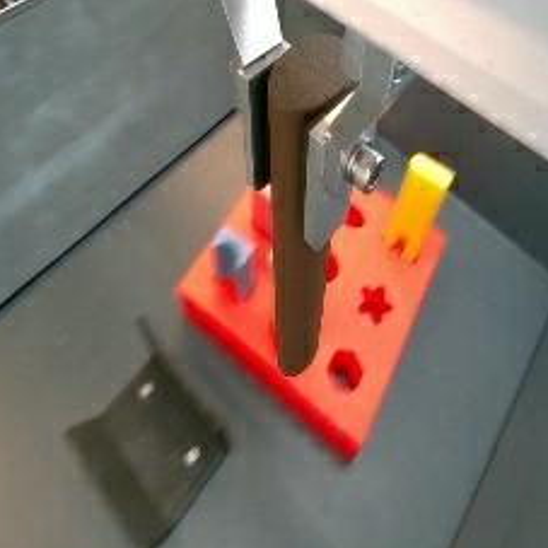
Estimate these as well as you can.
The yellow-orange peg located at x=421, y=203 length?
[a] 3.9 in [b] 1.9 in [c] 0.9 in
[a] 3.9 in
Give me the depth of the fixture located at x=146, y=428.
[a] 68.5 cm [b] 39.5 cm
[b] 39.5 cm
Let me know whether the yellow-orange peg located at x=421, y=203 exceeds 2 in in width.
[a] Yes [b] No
[b] No
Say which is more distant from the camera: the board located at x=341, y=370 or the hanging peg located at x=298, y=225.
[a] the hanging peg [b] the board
[b] the board
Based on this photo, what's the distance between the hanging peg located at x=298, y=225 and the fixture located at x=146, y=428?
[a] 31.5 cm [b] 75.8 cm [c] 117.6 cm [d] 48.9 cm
[a] 31.5 cm
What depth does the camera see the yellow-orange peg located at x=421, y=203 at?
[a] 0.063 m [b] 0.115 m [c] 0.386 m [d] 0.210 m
[c] 0.386 m
